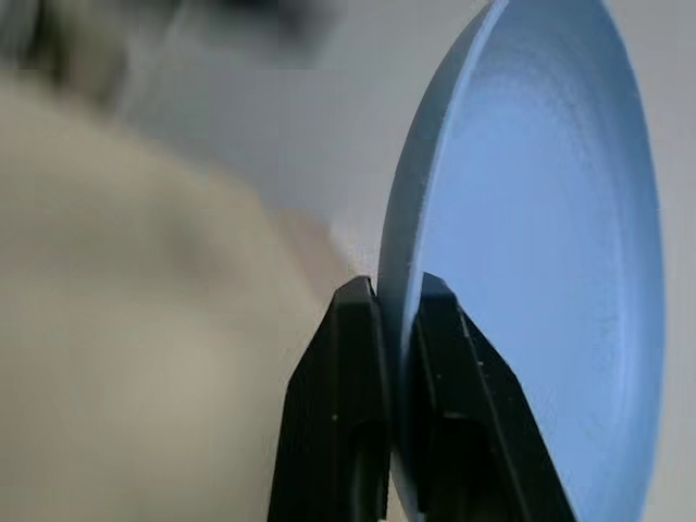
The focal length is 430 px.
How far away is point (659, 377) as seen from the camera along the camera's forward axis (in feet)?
0.644

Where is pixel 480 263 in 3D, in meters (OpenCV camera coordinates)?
(0.042, 0.000, 0.131)

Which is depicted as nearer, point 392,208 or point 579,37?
point 392,208

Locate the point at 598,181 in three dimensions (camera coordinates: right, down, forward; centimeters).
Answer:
(11.3, -3.6, 18.7)

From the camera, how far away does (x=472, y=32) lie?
0.086 m

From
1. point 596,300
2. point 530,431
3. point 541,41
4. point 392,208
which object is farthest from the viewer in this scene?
point 596,300

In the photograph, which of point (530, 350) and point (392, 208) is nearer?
point (392, 208)

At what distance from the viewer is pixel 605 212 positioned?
7.62 inches

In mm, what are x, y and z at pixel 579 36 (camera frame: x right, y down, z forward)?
(84, -80, 150)

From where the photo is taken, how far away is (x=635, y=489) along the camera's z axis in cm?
17.1

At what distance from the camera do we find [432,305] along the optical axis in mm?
75

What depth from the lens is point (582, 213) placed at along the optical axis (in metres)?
0.181

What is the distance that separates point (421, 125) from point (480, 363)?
4.6 centimetres

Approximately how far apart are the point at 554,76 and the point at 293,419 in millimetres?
152

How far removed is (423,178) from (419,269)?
0.63 inches

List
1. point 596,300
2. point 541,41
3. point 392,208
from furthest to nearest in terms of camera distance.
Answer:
point 596,300 → point 541,41 → point 392,208

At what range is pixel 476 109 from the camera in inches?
4.93

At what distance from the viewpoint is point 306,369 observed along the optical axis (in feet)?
0.215

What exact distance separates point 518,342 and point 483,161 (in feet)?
0.208

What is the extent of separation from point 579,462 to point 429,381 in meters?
0.146

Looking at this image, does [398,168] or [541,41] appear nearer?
[398,168]

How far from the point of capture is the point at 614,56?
16.2cm
